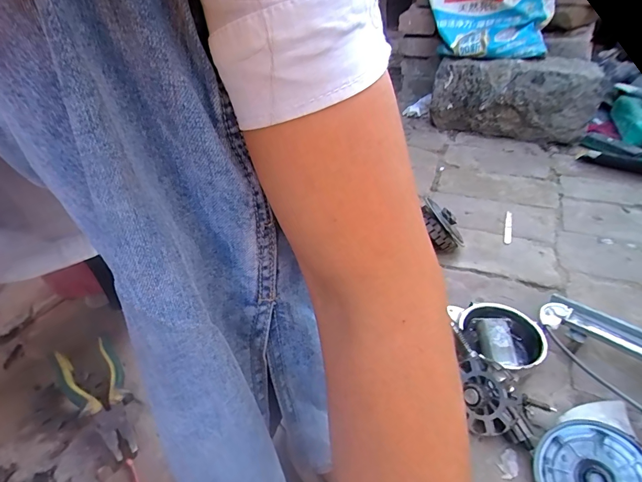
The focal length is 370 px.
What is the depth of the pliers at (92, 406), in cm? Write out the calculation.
Edge pixels: (97, 340), (133, 457)
Actual size across the line of sight ~ 15.1 cm
Apparent size = sqrt((133 - 97)**2 + (457 - 340)**2) = 122 px
Distance from the camera = focal length * actual size / apparent size = 370 * 15.1 / 122 = 45.8 cm
